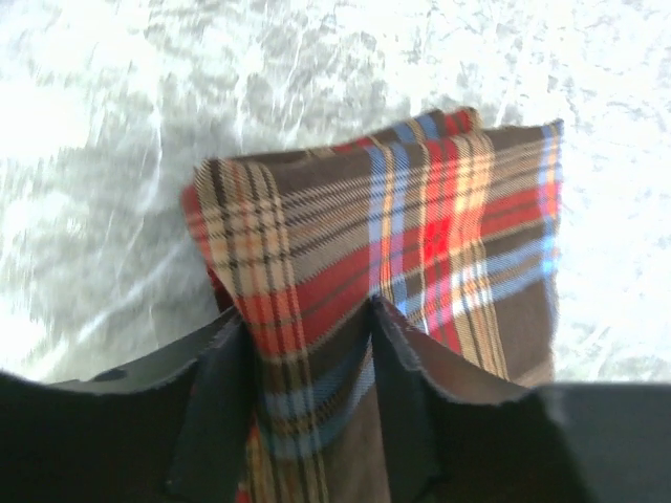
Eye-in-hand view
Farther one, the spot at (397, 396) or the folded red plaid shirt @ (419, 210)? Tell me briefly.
The folded red plaid shirt @ (419, 210) is the farther one.
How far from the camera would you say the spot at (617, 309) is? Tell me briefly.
Roughly 34 centimeters from the viewpoint.
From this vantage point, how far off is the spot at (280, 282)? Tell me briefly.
It's roughly 12 centimeters from the lens.
